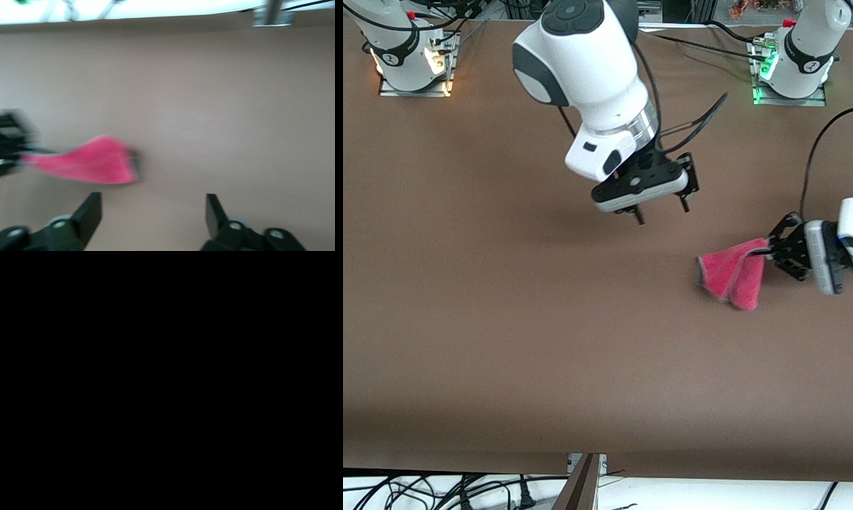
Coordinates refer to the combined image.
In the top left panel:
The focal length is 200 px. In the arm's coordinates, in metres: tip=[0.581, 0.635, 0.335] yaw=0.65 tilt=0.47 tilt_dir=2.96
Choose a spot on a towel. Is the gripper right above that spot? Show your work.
Towel: pixel (94, 159)
Going straight down, the gripper lands at: (210, 181)
Gap right in the picture ≈ -0.232 m
Gap up in the picture ≈ 0.053 m
Picture right, in the arm's axes = (cos(yaw), sin(yaw)) = (cos(0.65), sin(0.65)) = (0.796, 0.605)
Picture up, in the arm's axes = (-sin(yaw), cos(yaw)) = (-0.605, 0.796)
Move = gap right × picture right + gap up × picture up = -0.232 × (0.796, 0.605) + 0.053 × (-0.605, 0.796) = (-0.217, -0.098) m
Goal = tip + move = (0.581, 0.635) + (-0.217, -0.098) = (0.364, 0.537) m
Length of the move = √((-0.217)² + (-0.098)²) = 0.238 m
Lined up (within 0.02 m)? 0.238 ≥ 0.02, so no
